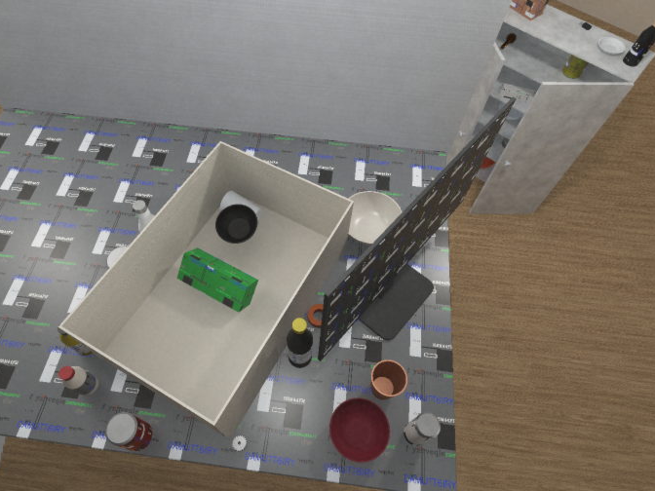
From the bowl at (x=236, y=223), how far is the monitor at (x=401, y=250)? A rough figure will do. 2 feet
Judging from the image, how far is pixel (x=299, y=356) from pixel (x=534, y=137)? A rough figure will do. 5 feet
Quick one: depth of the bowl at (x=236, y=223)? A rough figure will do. 4 feet
